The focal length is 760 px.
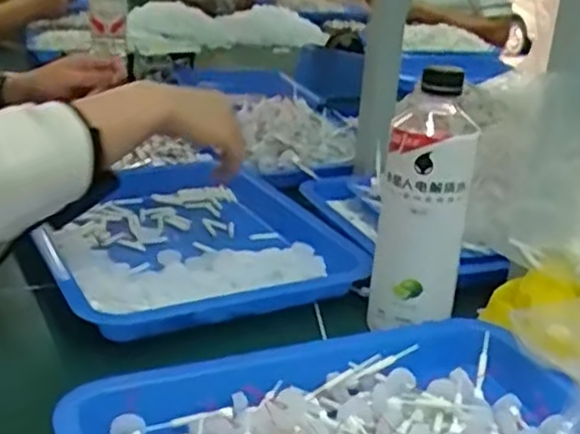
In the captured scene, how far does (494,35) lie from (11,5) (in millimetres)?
1295

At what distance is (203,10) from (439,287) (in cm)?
172.3

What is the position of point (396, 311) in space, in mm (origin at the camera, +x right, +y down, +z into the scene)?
(82, 73, 586)

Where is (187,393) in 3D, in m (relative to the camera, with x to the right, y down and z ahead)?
(-0.066, 0.114, 0.491)

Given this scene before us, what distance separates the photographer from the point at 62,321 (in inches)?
26.47

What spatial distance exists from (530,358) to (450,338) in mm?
57

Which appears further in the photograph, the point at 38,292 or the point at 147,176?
the point at 147,176

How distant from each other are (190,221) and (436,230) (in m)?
0.31

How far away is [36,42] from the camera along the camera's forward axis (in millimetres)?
1624

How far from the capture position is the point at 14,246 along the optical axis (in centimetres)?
63.4

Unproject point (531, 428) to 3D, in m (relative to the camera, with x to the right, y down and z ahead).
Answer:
(0.152, 0.134, 0.475)

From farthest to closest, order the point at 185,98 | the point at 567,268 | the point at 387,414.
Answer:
the point at 185,98, the point at 567,268, the point at 387,414

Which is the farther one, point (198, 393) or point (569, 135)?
point (569, 135)

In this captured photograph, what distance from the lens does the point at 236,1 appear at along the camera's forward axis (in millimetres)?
2560

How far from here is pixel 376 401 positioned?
474mm

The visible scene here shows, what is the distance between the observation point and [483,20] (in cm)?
213.8

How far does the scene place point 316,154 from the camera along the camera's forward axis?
95.2 cm

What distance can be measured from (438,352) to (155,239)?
0.34 m

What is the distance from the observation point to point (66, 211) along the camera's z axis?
0.62 metres

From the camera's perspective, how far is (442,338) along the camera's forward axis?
1.785 ft

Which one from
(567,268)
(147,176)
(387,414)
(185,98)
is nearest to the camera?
(387,414)

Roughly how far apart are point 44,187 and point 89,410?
20.2cm

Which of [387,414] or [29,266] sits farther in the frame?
[29,266]
